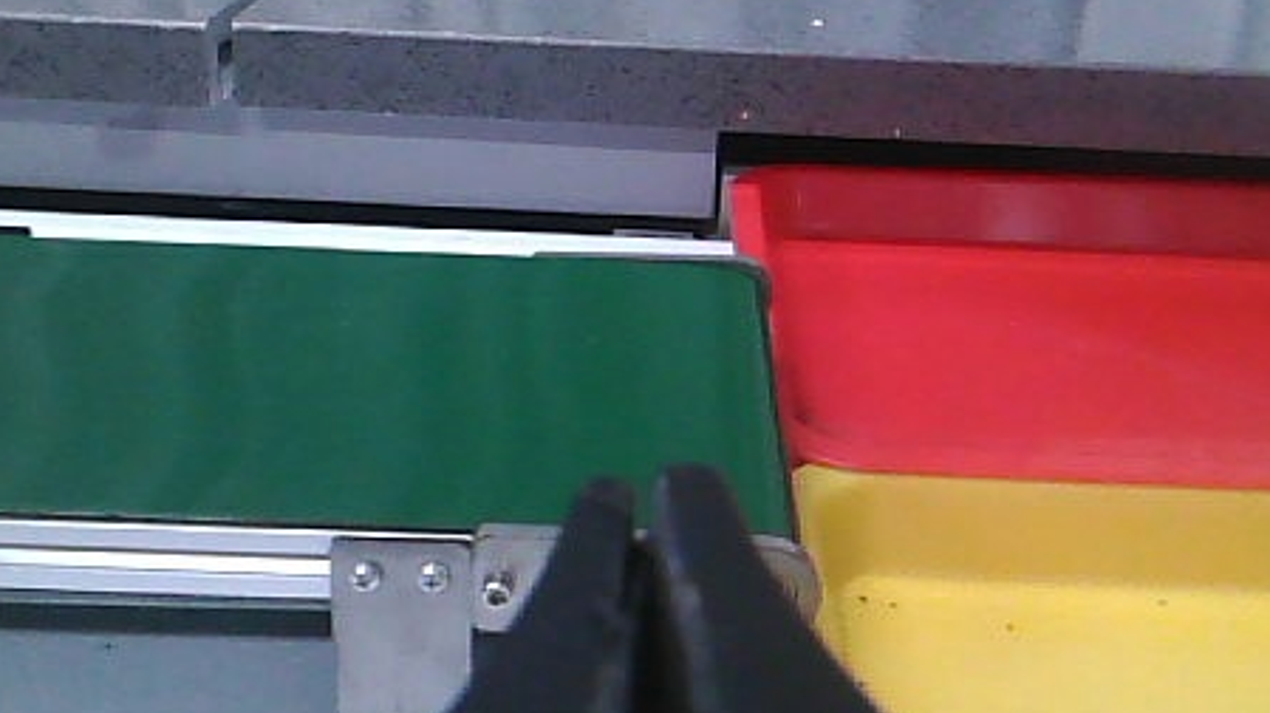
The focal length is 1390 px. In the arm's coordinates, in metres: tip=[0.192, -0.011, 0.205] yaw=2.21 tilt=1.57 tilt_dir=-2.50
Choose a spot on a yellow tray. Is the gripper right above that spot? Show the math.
Yellow tray: pixel (1228, 700)
Going straight down, the gripper lands: below the image
Gap right in the image ≈ 0.150 m
Gap up in the image ≈ 0.211 m
Image right, in the arm's axes = (cos(yaw), sin(yaw)) = (cos(2.21), sin(2.21)) = (-0.597, 0.803)
Image up, in the arm's axes = (-sin(yaw), cos(yaw)) = (-0.803, -0.597)
Move = gap right × image right + gap up × image up = 0.150 × (-0.597, 0.803) + 0.211 × (-0.803, -0.597) = (-0.259, -0.006) m
Goal = tip + move = (0.192, -0.011) + (-0.259, -0.006) = (-0.067, -0.017) m
Distance to move = √((-0.259)² + (-0.006)²) = 0.259 m
Lined up (within 0.02 m)? 0.259 ≥ 0.02, so no
